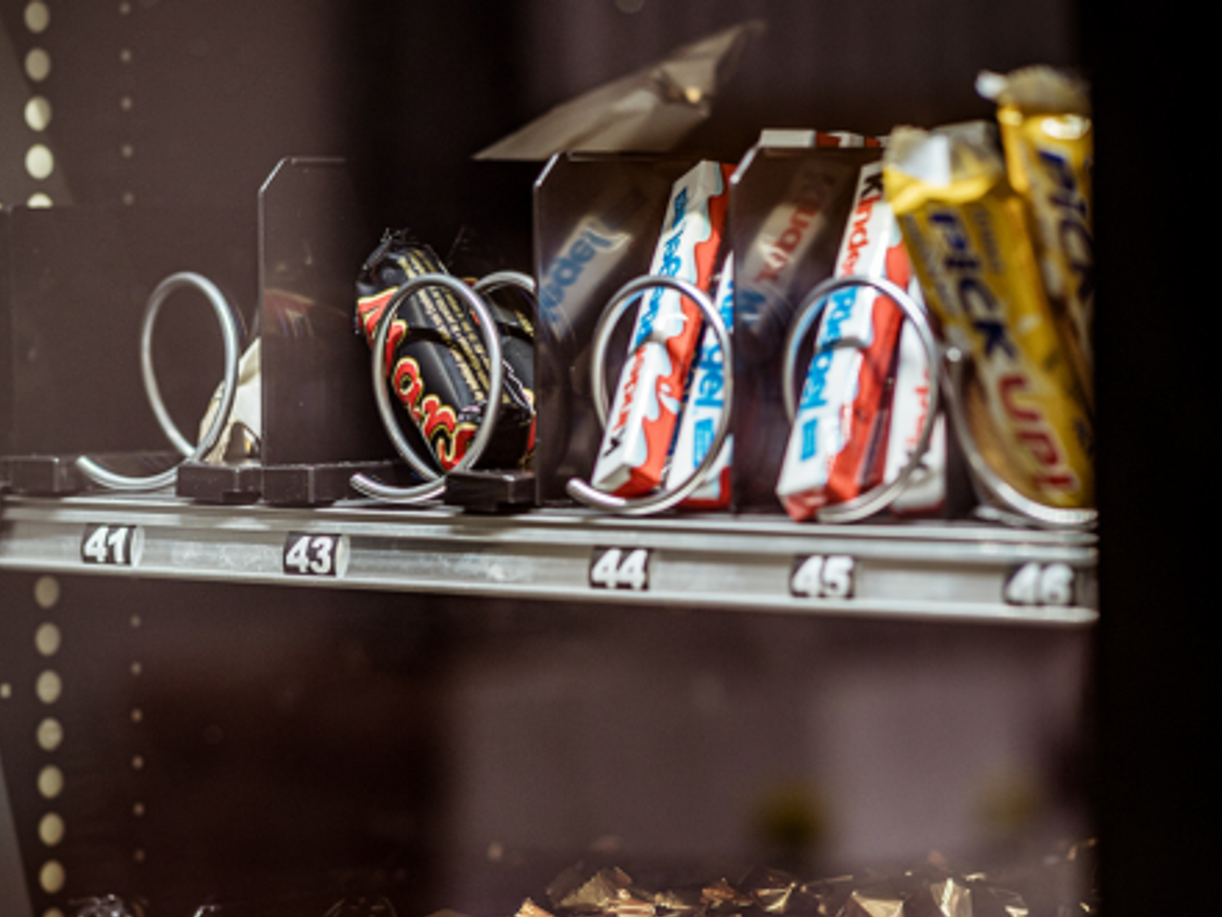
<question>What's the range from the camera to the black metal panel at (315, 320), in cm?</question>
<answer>76 centimeters</answer>
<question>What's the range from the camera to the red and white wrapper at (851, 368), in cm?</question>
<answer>63 centimeters</answer>
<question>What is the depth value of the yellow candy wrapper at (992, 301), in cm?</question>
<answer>60 centimeters</answer>
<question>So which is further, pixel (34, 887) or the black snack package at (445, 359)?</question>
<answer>Pixel (34, 887)</answer>
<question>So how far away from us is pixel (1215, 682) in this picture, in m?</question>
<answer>0.51 meters</answer>
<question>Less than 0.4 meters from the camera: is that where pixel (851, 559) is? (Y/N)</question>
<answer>N</answer>
